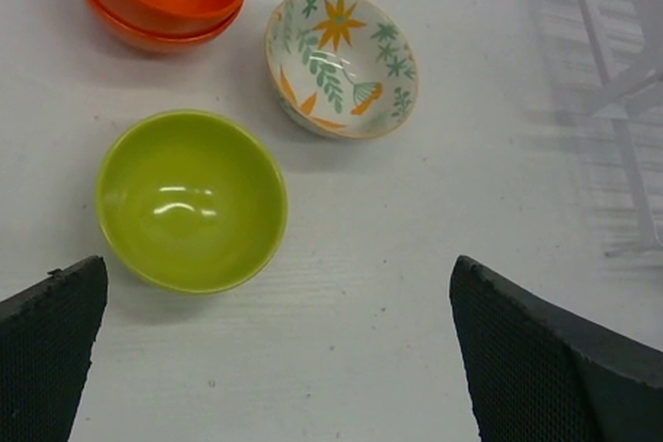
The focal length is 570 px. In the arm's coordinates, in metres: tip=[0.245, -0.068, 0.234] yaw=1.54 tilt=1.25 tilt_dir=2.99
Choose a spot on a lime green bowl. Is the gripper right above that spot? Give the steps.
Lime green bowl: pixel (192, 197)
Spot straight below the gripper: (151, 372)
Gap right in the image ≈ 0.012 m
Gap up in the image ≈ 0.105 m
Image right, in the arm's axes = (cos(yaw), sin(yaw)) = (cos(1.54), sin(1.54)) = (0.031, 1.000)
Image up, in the arm's axes = (-sin(yaw), cos(yaw)) = (-1.000, 0.031)
Move = gap right · image right + gap up · image up = 0.012 · (0.031, 1.000) + 0.105 · (-1.000, 0.031) = (-0.105, 0.015) m
Target = tip + move = (0.245, -0.068) + (-0.105, 0.015) = (0.140, -0.053) m
Length of the move = √((-0.105)² + 0.015²) = 0.106 m
Lined up (within 0.02 m)? 0.106 ≥ 0.02, so no
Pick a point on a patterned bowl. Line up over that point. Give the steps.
Patterned bowl: pixel (340, 58)
Spot straight below the gripper: (151, 372)
Gap right in the image ≈ 0.122 m
Gap up in the image ≈ 0.245 m
Image right, in the arm's axes = (cos(yaw), sin(yaw)) = (cos(1.54), sin(1.54)) = (0.031, 1.000)
Image up, in the arm's axes = (-sin(yaw), cos(yaw)) = (-1.000, 0.031)
Move = gap right · image right + gap up · image up = 0.122 · (0.031, 1.000) + 0.245 · (-1.000, 0.031) = (-0.241, 0.130) m
Target = tip + move = (0.245, -0.068) + (-0.241, 0.130) = (0.004, 0.062) m
Length of the move = √((-0.241)² + 0.130²) = 0.274 m
Lined up to begin with (within 0.02 m)? 0.274 ≥ 0.02, so no
